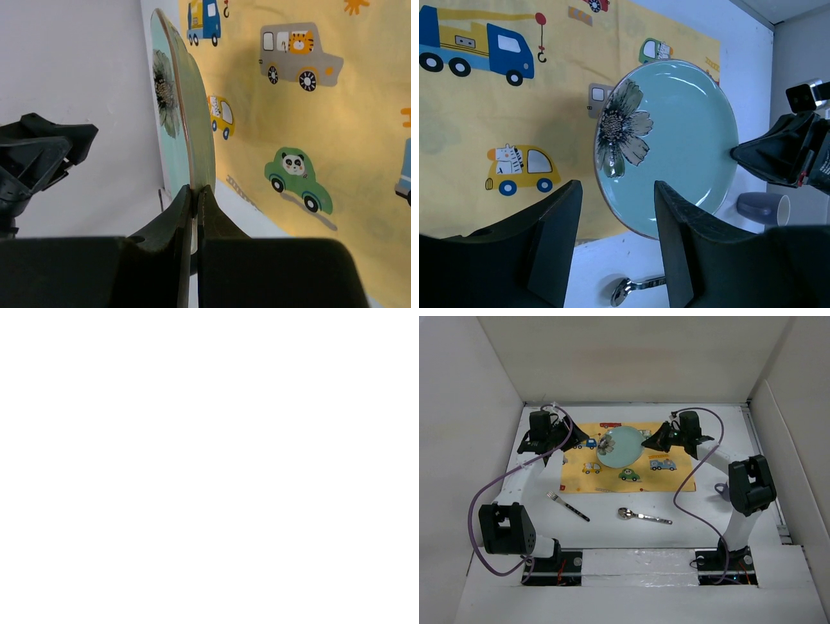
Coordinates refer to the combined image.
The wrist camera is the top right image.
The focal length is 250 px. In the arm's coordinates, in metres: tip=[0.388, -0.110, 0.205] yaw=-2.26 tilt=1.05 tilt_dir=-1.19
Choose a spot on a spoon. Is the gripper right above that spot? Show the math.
Spoon: at (624, 292)
Going straight down, the gripper lands at: (520, 168)
Offset right in the image ≈ 0.152 m
Offset up in the image ≈ -0.203 m
Image right, in the arm's axes = (cos(yaw), sin(yaw)) = (cos(-2.26), sin(-2.26)) = (-0.636, -0.772)
Image up, in the arm's axes = (-sin(yaw), cos(yaw)) = (0.772, -0.636)
Move = offset right · image right + offset up · image up = 0.152 · (-0.636, -0.772) + (-0.203) · (0.772, -0.636) = (-0.253, 0.012) m
New position = tip + move = (0.388, -0.110) + (-0.253, 0.012) = (0.135, -0.098) m
Length of the move = √((-0.253)² + 0.012²) = 0.253 m
Lined up (within 0.02 m)? 0.253 ≥ 0.02, so no
